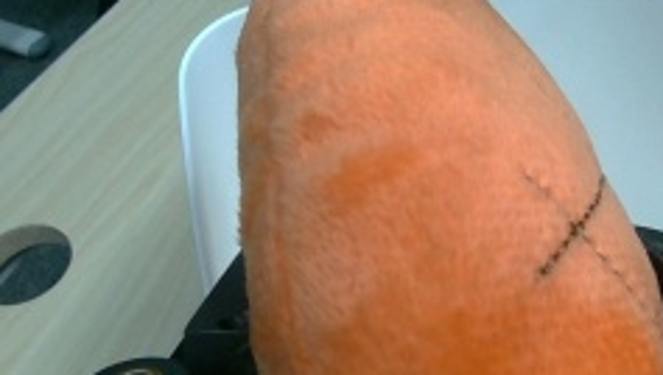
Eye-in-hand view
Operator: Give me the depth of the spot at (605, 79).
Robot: roughly 0.258 meters
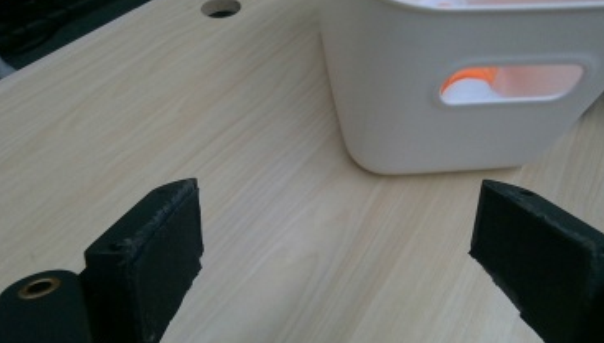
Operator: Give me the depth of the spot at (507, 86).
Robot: roughly 0.301 meters
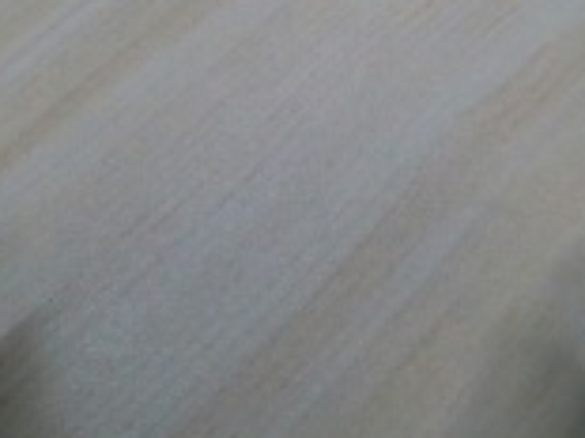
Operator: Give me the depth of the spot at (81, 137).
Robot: roughly 0.122 meters
